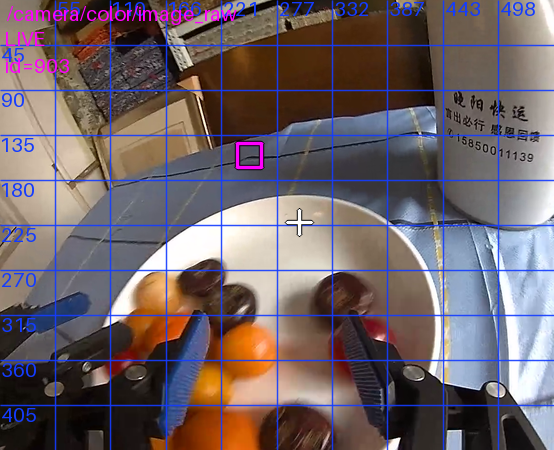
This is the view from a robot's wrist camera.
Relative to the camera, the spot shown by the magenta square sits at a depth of 450 mm.
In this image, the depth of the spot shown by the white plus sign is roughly 265 mm.
